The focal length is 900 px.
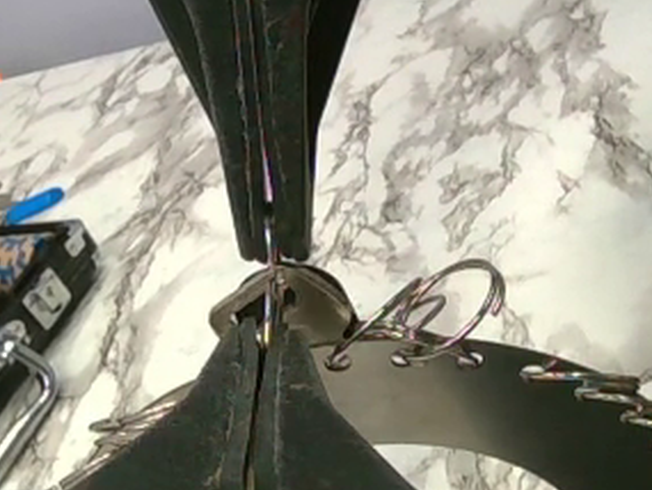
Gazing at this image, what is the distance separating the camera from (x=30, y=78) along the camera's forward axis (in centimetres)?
90.0

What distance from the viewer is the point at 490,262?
44.1 centimetres

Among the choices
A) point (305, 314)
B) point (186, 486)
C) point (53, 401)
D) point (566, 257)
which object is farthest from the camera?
point (53, 401)

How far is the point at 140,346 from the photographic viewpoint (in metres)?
0.491

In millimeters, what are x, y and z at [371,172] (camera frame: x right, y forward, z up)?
(27, 542, 43)

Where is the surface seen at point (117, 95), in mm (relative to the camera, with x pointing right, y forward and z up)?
(-183, 781, 131)

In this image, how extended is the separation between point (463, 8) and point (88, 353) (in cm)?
37.1

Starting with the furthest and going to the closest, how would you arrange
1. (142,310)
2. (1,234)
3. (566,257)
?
(1,234), (142,310), (566,257)

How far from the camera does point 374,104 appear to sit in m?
0.602

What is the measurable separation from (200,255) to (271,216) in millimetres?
390

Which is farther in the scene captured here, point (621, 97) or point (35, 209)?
point (35, 209)

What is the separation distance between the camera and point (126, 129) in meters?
0.719

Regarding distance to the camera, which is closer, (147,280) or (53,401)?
(53,401)

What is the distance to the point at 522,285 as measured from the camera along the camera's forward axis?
16.63 inches

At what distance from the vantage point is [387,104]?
0.595 meters

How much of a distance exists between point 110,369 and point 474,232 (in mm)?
209

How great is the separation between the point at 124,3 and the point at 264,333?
800 mm

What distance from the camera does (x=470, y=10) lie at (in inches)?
25.90

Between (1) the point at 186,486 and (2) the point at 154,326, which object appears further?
(2) the point at 154,326

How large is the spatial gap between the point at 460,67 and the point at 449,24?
2.70 inches

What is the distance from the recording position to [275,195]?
0.508 feet

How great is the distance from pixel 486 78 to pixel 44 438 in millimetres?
343

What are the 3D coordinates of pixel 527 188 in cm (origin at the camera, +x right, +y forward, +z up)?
(10.6, 47.5, 3.0)
